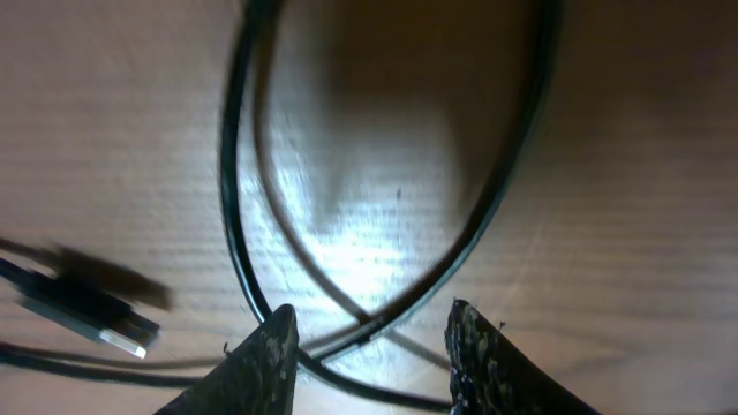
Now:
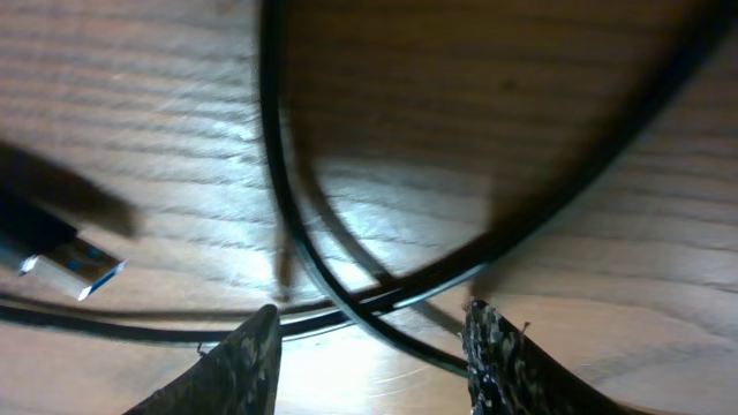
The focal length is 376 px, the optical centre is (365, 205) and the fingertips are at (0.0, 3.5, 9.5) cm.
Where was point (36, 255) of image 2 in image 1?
[104, 328]
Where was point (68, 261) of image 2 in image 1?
[126, 330]
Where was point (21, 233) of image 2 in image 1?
[95, 313]
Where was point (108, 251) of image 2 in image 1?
[153, 320]
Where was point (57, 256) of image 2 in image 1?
[118, 327]
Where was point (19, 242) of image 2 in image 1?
[94, 319]
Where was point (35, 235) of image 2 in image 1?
[104, 314]
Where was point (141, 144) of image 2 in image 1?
[170, 249]
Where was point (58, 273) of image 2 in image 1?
[119, 340]
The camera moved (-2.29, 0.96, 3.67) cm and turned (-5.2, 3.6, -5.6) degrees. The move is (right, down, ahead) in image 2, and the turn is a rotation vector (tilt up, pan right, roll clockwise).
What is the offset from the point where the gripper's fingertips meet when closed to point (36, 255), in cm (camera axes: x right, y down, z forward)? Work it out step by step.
In image 1: (104, 328)
Lens distortion: small
Corrected for the turn = (104, 328) rotated by (5.2, -3.6, 5.6) degrees = (64, 269)
Disparity in x = 64 - 36 = 28 px
Pixels from centre = 64 - 365 = -301 px
Depth = (focal length * move right - pixels from centre * move ahead) / disparity = (376 * (-2.29) - (-301) * 3.67) / 28 = (-861.04 - (-1104.67)) / 28 = 243.63 / 28 = 8.7 cm
Right of the camera = (x - centre x) * depth / focal length = (36 - 365) * 8.7 / 376 = -7.6 cm
Down from the camera = (y - centre y) * depth / focal length = (255 - 205) * 8.7 / 376 = 1.2 cm
From the fingertips = (right, down, depth) - fingertips = (-7.6, 1.2, 8.7) - (0.0, 3.5, 9.5) = (-7.6, -2.3, -0.8) cm
Between the fingers? no
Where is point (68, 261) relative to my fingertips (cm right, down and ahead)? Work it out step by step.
In image 1: (126, 330)
Lens distortion: small, but the parallax is too slight for a reliable depth
Depth ≈ 8.0 cm
Right of the camera = (x - centre x) * depth / focal length = (68 - 365) * 8.0 / 376 = -6.3 cm
Down from the camera = (y - centre y) * depth / focal length = (261 - 205) * 8.0 / 376 = 1.2 cm
From the fingertips = (right, down, depth) - fingertips = (-6.3, 1.2, 8.0) - (0.0, 3.5, 9.5) = (-6.3, -2.3, -1.5) cm
Between the fingers? no
